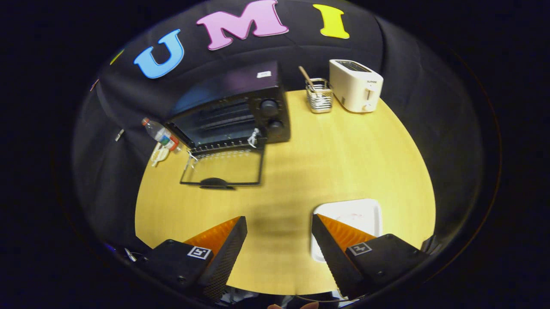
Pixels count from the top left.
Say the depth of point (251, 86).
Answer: 25.4 cm
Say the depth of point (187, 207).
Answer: 34.9 cm
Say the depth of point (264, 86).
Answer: 24.3 cm
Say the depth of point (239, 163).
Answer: 39.2 cm
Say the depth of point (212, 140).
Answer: 42.9 cm
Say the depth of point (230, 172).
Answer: 38.2 cm
